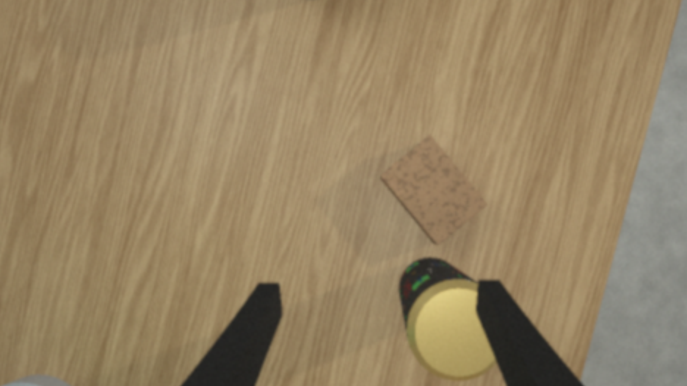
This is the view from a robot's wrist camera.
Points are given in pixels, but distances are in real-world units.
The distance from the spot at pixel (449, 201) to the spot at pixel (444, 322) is 12.6cm.
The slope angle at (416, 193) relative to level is 0°.
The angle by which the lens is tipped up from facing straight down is 7°.
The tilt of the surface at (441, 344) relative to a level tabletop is 0°.
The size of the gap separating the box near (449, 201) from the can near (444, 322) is 1.1cm.
